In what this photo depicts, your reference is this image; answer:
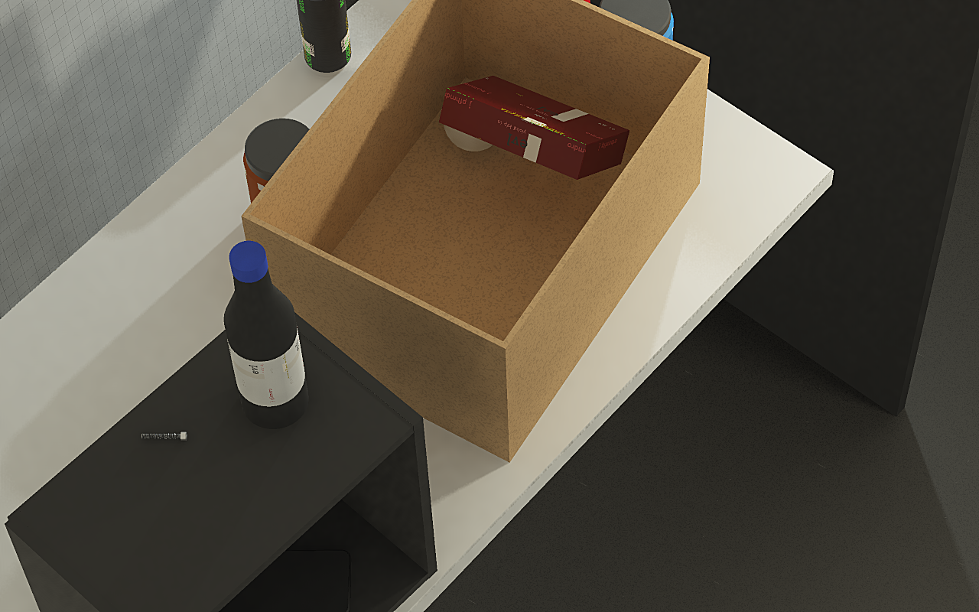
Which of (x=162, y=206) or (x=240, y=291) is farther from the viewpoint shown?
(x=162, y=206)

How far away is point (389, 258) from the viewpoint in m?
2.67

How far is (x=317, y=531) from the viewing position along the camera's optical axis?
2482mm

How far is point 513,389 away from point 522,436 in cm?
11.2

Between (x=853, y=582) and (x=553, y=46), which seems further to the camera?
(x=853, y=582)

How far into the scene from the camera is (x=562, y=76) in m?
2.69

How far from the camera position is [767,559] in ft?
11.31

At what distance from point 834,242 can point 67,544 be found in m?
1.49

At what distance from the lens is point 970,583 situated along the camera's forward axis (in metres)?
3.42

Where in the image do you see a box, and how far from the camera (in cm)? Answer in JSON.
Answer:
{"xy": [534, 126], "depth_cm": 255.4}

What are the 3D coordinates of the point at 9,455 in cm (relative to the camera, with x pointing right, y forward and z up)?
(-48.9, 255.1, -15.2)

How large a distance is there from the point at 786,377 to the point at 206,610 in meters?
1.63

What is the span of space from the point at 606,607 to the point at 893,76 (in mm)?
863

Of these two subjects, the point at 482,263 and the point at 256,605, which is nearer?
the point at 256,605

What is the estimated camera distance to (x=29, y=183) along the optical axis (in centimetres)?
305.8

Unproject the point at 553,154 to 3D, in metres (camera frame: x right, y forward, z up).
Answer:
(0.065, 2.549, 0.155)

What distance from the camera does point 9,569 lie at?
97.68 inches

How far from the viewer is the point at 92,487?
7.167 ft
